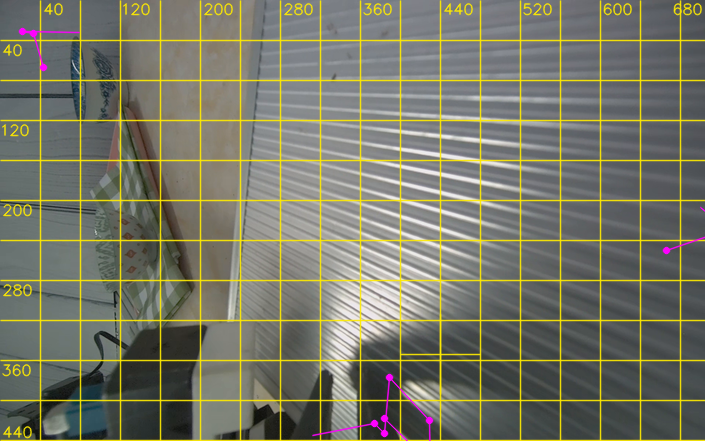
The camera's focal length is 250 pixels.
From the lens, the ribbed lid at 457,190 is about 6cm away.
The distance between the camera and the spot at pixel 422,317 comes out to 7cm.
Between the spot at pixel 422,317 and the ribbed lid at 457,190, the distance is 4cm.
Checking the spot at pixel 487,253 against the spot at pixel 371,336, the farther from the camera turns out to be the spot at pixel 371,336.
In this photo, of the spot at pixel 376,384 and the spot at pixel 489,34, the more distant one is the spot at pixel 376,384.
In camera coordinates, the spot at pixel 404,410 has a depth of 8cm.
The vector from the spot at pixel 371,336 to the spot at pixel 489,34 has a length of 9cm.
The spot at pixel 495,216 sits 6cm from the camera.
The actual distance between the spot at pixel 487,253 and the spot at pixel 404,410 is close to 5cm.
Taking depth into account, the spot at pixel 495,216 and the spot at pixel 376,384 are 6cm apart.
